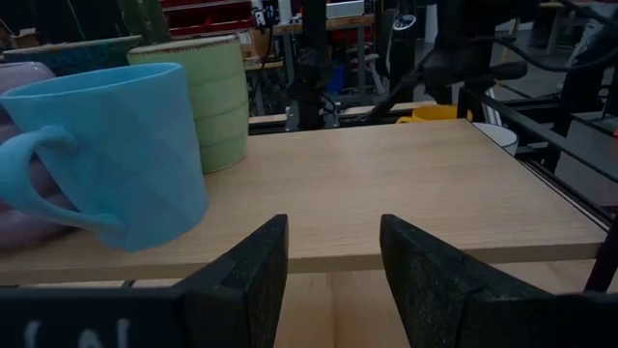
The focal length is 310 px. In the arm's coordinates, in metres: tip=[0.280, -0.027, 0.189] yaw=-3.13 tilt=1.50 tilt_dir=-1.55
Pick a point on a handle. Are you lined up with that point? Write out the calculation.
Handle: pixel (52, 136)
Spot straight below the gripper: (345, 334)
Error right in the picture ~ -0.126 m
Error up in the picture ~ 0.042 m
Picture right, in the arm's axes = (cos(yaw), sin(yaw)) = (cos(-3.13), sin(-3.13)) = (-1.000, -0.012)
Picture up, in the arm's axes = (-sin(yaw), cos(yaw)) = (0.012, -1.000)
Move = error right * picture right + error up * picture up = -0.126 * (-1.000, -0.012) + 0.042 * (0.012, -1.000) = (0.127, -0.040) m
Target = tip + move = (0.280, -0.027) + (0.127, -0.040) = (0.407, -0.067) m
Length of the move = sqrt(0.127**2 + (-0.040)**2) = 0.133 m
Lined up (within 0.02 m)? 0.133 >= 0.02, so no
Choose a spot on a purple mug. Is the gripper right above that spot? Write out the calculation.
Purple mug: pixel (24, 228)
Spot straight below the gripper: (345, 334)
Error right in the picture ~ -0.189 m
Error up in the picture ~ 0.067 m
Picture right, in the arm's axes = (cos(yaw), sin(yaw)) = (cos(-3.13), sin(-3.13)) = (-1.000, -0.012)
Picture up, in the arm's axes = (-sin(yaw), cos(yaw)) = (0.012, -1.000)
Move = error right * picture right + error up * picture up = -0.189 * (-1.000, -0.012) + 0.067 * (0.012, -1.000) = (0.190, -0.065) m
Target = tip + move = (0.280, -0.027) + (0.190, -0.065) = (0.470, -0.092) m
Length of the move = sqrt(0.190**2 + (-0.065)**2) = 0.201 m
Lined up (within 0.02 m)? 0.201 >= 0.02, so no
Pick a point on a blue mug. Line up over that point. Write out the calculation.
Blue mug: pixel (103, 120)
Spot straight below the gripper: (345, 334)
Error right in the picture ~ -0.106 m
Error up in the picture ~ 0.053 m
Picture right, in the arm's axes = (cos(yaw), sin(yaw)) = (cos(-3.13), sin(-3.13)) = (-1.000, -0.012)
Picture up, in the arm's axes = (-sin(yaw), cos(yaw)) = (0.012, -1.000)
Move = error right * picture right + error up * picture up = -0.106 * (-1.000, -0.012) + 0.053 * (0.012, -1.000) = (0.107, -0.052) m
Target = tip + move = (0.280, -0.027) + (0.107, -0.052) = (0.387, -0.079) m
Length of the move = sqrt(0.107**2 + (-0.052)**2) = 0.119 m
Lined up before the move (within 0.02 m)? 0.119 >= 0.02, so no
